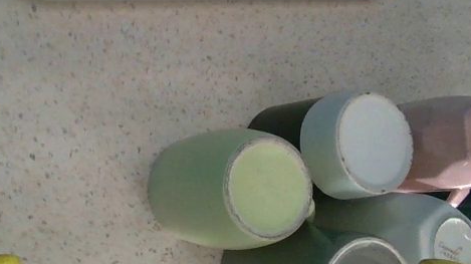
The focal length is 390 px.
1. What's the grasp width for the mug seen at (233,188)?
Looks like 6.8 cm.
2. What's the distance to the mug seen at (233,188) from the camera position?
Maybe 20.6 cm.
